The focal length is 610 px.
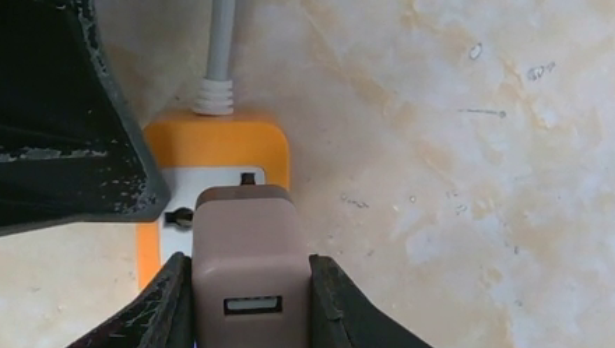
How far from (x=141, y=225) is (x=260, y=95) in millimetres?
62

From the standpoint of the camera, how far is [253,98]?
213 millimetres

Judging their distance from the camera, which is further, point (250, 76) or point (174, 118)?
point (250, 76)

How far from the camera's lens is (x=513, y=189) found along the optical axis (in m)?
0.23

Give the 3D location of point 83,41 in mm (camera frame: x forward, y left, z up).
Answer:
(123, 47, 28)

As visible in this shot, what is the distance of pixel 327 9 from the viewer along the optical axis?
21.0cm

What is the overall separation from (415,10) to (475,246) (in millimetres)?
91

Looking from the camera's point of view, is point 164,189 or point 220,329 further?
point 164,189

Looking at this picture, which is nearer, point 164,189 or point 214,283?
point 214,283

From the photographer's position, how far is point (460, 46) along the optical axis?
0.22 metres

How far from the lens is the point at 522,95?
0.22m

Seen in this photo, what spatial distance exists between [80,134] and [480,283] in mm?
162

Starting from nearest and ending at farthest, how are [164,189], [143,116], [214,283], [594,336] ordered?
[214,283] < [164,189] < [143,116] < [594,336]

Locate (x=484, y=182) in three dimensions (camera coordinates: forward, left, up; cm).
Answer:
(22.9, -6.6, -0.3)

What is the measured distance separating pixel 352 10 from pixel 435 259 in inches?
3.84

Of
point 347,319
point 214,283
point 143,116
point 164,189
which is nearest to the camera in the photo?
point 347,319

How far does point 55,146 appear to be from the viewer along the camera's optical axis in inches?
5.63

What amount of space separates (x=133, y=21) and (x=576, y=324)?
0.673ft

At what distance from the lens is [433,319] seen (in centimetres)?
23.8

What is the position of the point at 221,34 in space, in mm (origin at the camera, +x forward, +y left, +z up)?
(194, 28, 45)

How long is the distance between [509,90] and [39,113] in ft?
0.53

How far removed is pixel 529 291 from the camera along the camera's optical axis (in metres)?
0.24

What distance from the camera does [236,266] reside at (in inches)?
4.83
